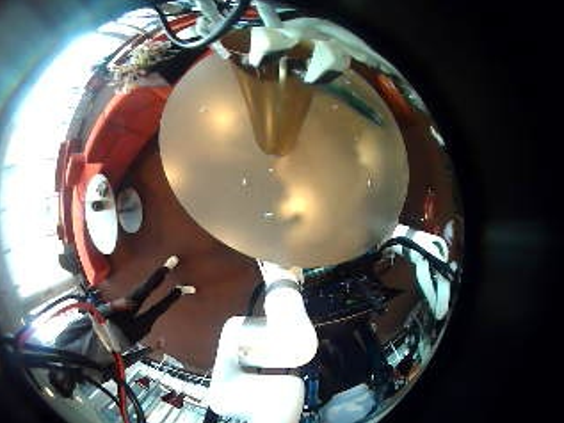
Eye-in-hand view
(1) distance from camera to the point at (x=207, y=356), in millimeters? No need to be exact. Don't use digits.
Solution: one thousand one hundred fifty-five millimetres
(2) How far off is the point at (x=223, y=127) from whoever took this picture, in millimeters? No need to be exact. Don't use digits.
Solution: three hundred thirty-one millimetres
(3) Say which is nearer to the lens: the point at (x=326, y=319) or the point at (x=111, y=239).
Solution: the point at (x=326, y=319)
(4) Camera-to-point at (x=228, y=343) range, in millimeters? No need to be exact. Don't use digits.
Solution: one hundred thirty-two millimetres
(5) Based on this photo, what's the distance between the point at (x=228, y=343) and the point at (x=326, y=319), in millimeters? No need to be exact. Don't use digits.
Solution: two hundred ninety-three millimetres
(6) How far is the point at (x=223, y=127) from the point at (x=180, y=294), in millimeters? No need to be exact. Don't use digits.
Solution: one thousand five hundred twenty-four millimetres
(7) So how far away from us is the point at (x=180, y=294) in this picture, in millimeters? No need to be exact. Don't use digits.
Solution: nine hundred twenty-four millimetres
